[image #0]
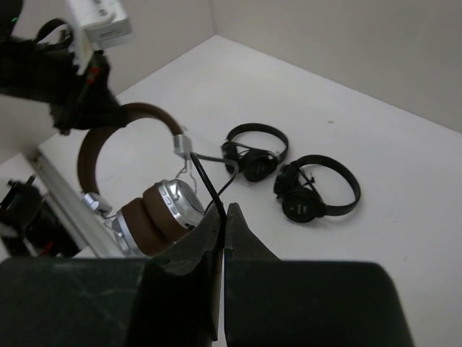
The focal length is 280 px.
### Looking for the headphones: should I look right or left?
right

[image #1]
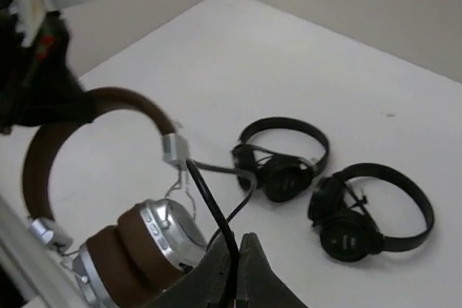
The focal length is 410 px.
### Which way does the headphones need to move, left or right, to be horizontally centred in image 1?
left

